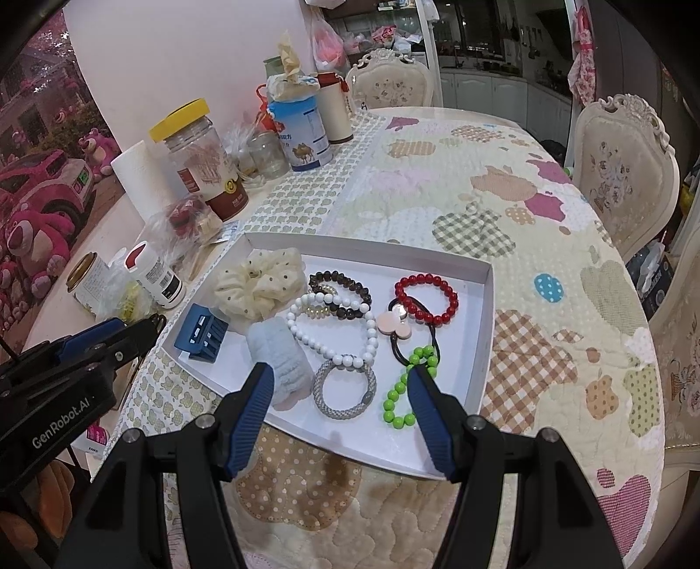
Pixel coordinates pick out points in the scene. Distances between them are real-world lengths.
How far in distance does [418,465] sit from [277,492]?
4.83 inches

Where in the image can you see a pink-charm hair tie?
(396,326)

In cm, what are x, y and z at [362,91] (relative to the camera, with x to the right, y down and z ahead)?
(13.0, -109.7, 109.8)

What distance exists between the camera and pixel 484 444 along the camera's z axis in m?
0.063

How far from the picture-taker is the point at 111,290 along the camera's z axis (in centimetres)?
31.6

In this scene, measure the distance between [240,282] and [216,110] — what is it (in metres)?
0.583

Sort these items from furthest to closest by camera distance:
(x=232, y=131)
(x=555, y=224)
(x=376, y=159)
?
(x=232, y=131) → (x=376, y=159) → (x=555, y=224)

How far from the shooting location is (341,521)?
16.1 cm

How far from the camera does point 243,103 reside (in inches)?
24.14

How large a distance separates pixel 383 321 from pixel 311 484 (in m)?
0.166

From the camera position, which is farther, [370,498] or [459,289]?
[459,289]

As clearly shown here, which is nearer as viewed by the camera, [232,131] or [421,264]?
[421,264]

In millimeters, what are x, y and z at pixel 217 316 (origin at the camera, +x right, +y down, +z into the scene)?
(-140, 20, 290)

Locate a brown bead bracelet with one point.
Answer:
(346,289)

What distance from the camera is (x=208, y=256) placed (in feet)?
1.419

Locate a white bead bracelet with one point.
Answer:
(337,333)

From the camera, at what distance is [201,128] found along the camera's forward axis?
37.2 centimetres

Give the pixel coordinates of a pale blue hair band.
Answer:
[278,355]

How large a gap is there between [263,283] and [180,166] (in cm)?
33.3

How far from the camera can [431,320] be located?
0.801 feet

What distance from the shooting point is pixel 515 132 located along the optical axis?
50.3 centimetres

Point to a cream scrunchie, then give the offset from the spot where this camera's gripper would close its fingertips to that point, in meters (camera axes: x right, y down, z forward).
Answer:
(258, 285), offset (-0.087, -0.052, 0.153)

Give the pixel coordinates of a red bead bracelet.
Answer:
[427, 298]
